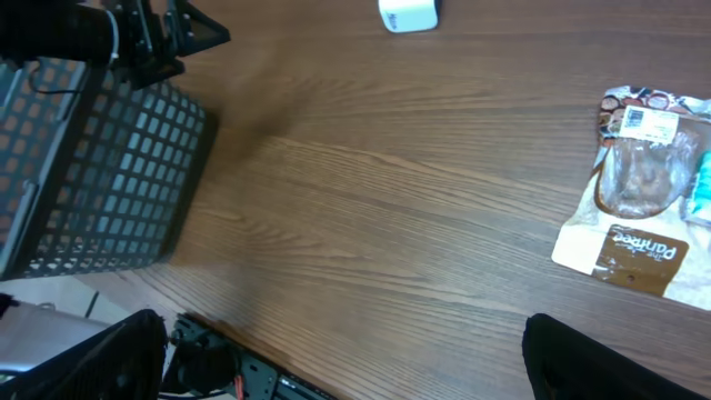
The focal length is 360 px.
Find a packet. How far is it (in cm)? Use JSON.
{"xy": [633, 242], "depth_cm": 38.4}
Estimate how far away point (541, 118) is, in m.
0.482
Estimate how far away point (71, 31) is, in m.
0.355
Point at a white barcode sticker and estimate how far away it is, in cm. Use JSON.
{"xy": [650, 123], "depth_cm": 39.8}
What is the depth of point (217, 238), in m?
0.692
